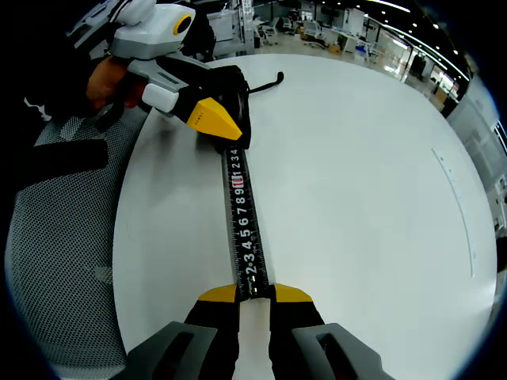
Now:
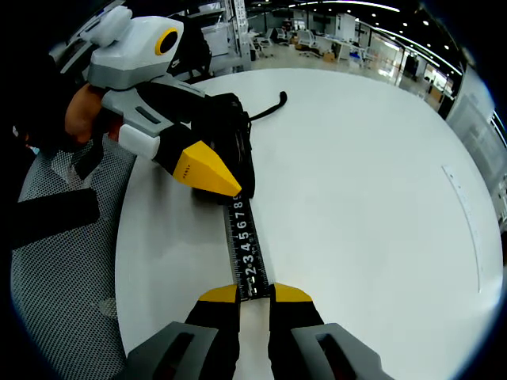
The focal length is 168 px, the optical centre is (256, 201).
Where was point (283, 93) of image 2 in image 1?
[280, 73]
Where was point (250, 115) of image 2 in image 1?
[249, 88]
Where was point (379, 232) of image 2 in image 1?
[362, 185]
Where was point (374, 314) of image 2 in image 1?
[361, 262]
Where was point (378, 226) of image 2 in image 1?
[361, 180]
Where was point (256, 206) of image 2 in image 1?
[250, 156]
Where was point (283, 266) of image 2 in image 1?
[271, 203]
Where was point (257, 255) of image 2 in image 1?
[248, 186]
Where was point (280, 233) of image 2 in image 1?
[269, 176]
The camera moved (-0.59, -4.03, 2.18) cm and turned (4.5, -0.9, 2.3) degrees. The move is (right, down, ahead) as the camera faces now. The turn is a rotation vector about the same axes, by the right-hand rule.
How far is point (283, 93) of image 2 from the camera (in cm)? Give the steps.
Match in image 1: (280, 73)
Lens distortion: too large to triangulate
Depth ≈ 27.9 cm
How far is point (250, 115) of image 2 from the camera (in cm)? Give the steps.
Match in image 1: (249, 88)
Lens distortion: too large to triangulate
Depth ≈ 25.5 cm
